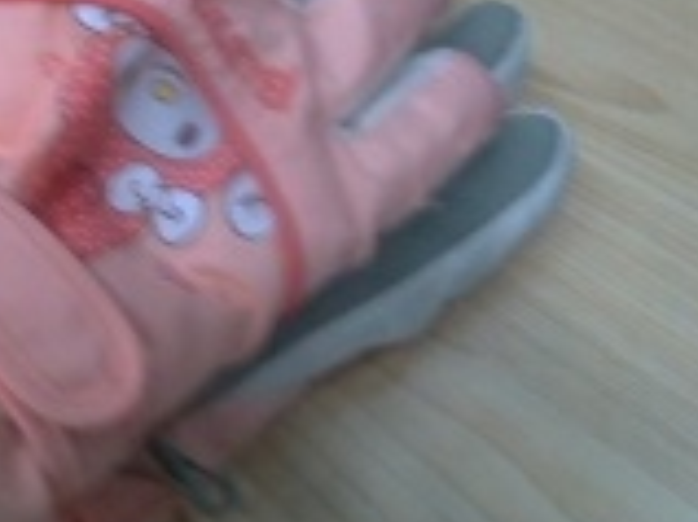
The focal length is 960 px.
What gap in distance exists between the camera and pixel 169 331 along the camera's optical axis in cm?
16.1

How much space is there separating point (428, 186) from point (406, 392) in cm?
5.4

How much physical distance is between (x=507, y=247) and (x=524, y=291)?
1.9 cm

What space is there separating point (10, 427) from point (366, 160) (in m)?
0.083

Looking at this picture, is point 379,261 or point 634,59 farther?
point 634,59

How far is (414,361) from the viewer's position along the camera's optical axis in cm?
23.1

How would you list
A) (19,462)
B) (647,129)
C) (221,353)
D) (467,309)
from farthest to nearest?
1. (647,129)
2. (467,309)
3. (221,353)
4. (19,462)

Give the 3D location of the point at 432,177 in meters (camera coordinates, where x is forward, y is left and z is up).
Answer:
(0.199, -0.017, 0.018)

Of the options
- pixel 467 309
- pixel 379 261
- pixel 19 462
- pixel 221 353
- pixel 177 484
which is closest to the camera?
pixel 19 462

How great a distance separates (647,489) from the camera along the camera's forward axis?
0.726 ft

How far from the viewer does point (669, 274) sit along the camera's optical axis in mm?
247

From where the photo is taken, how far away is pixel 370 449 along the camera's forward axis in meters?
0.220

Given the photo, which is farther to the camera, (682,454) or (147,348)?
(682,454)

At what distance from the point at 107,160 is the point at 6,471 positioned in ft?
0.175

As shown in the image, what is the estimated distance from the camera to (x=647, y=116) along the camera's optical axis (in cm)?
26.9

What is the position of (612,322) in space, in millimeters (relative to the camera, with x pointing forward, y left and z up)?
(239, -63, -14)

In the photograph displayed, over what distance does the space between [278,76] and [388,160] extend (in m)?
0.028

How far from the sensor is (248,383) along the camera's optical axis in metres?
0.196

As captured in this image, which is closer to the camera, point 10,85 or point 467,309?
point 10,85

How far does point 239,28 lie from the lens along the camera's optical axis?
0.565ft

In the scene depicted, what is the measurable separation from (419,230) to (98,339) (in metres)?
0.091

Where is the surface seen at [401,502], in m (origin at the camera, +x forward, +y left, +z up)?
(0.215, -0.011, -0.052)

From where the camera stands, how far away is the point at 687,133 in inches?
10.52
